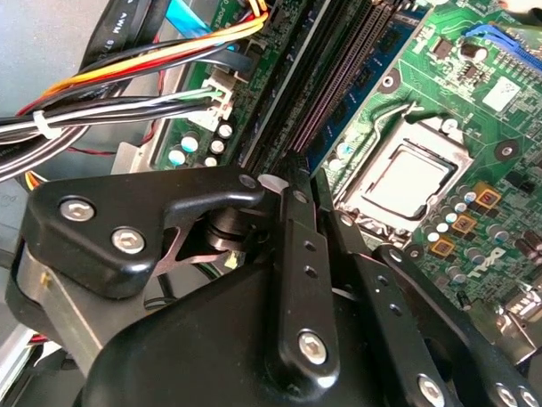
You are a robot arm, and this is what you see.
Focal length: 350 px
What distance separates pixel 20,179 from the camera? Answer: Depth: 147 mm.
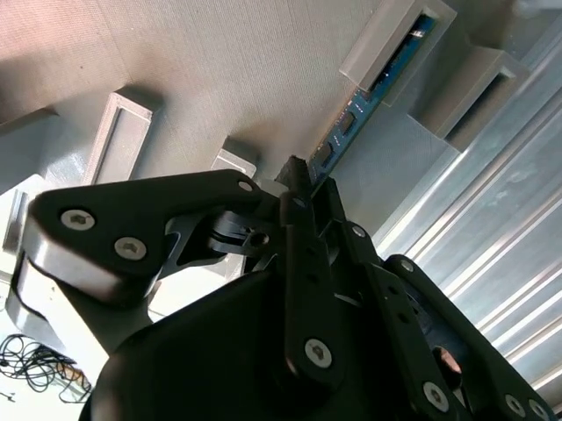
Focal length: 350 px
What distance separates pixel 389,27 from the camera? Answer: Depth: 119 mm.
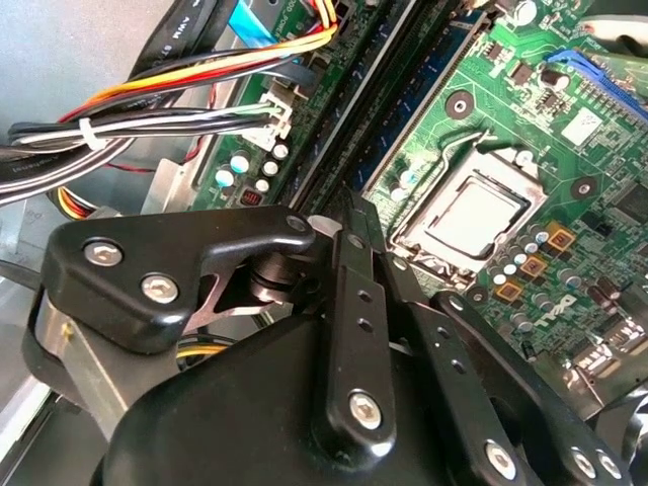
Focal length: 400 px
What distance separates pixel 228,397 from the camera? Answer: Depth: 64 mm.
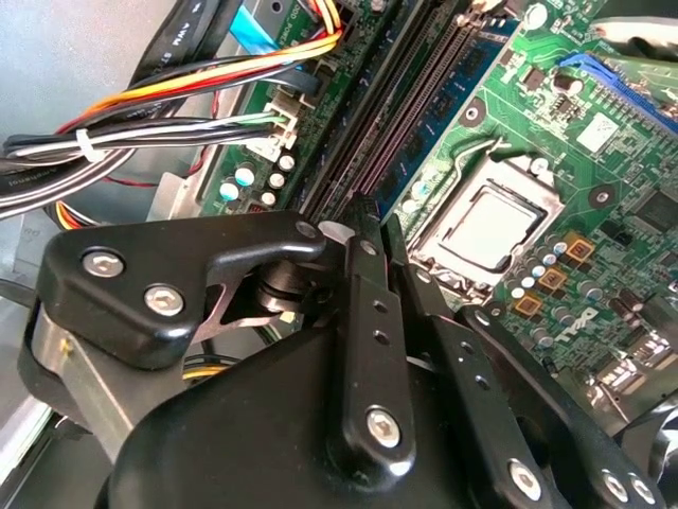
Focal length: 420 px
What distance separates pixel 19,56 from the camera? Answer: Depth: 167 mm.
